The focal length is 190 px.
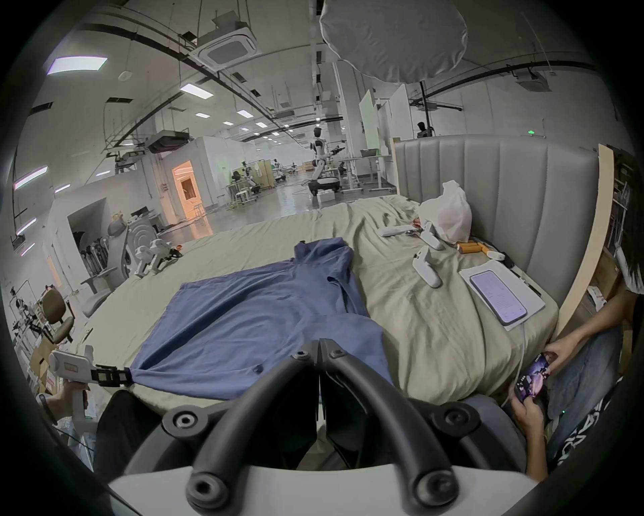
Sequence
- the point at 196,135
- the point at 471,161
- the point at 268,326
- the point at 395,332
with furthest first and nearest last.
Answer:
1. the point at 196,135
2. the point at 471,161
3. the point at 268,326
4. the point at 395,332

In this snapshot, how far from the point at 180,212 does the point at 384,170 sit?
7.394 m

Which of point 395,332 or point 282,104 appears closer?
point 395,332

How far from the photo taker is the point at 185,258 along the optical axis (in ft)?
3.023

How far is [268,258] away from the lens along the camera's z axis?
0.686m

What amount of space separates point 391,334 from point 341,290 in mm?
161

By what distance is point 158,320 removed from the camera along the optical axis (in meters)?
0.446

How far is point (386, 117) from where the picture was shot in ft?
9.420

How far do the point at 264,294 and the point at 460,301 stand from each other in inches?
18.98

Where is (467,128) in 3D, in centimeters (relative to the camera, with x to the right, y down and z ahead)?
(650.7, -582.9, 556.8)

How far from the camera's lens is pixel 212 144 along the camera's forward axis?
569.6 centimetres

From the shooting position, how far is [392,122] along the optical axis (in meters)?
2.669

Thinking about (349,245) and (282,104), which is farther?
(282,104)

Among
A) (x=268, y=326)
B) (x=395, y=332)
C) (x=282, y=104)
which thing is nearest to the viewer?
(x=395, y=332)

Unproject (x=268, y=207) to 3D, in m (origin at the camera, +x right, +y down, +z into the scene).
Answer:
(-1.284, -1.234, 4.374)

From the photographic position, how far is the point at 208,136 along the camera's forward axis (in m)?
5.447

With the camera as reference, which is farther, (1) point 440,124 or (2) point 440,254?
(1) point 440,124

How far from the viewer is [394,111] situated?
2418 mm

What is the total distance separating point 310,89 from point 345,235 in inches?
329.43

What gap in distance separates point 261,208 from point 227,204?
114.44 inches

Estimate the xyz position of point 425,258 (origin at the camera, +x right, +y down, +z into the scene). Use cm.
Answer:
(26.3, -0.1, 44.0)

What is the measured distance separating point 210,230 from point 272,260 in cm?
393.4

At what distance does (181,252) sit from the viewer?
104.8cm
